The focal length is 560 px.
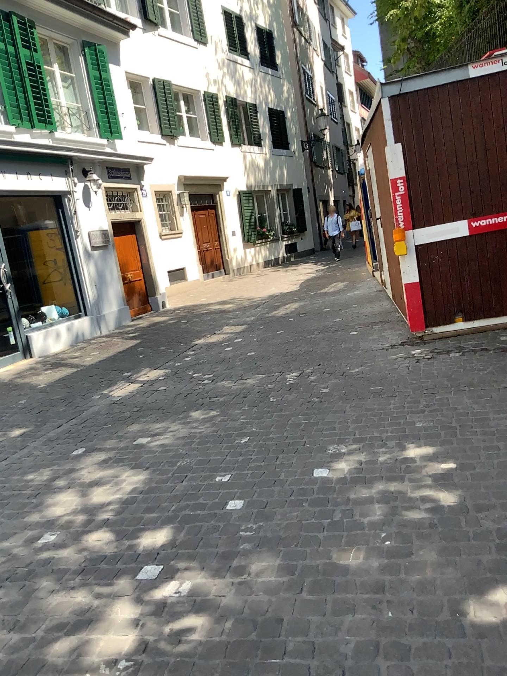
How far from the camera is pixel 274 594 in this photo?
2.17 metres

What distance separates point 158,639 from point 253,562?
0.52 meters

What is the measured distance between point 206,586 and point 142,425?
7.78 feet

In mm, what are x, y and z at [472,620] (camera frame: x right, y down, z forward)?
(714, 931, 1838)

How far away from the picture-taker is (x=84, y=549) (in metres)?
2.77

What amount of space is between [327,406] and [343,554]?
1899 millimetres

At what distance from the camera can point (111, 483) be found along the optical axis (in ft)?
11.5

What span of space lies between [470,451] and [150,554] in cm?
172

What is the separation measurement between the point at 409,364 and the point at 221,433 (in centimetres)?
181

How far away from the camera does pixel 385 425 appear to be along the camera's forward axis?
3.60 metres

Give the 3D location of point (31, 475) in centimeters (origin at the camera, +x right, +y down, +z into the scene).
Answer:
(-154, 96, 388)

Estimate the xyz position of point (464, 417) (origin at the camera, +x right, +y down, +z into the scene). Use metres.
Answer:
(1.29, 0.50, 3.45)

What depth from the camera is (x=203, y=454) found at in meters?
3.71

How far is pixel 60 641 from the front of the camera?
212 cm

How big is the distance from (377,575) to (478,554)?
1.30ft

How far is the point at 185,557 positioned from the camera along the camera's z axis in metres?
2.53

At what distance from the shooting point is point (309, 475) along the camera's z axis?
10.2ft

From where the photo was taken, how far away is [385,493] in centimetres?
274
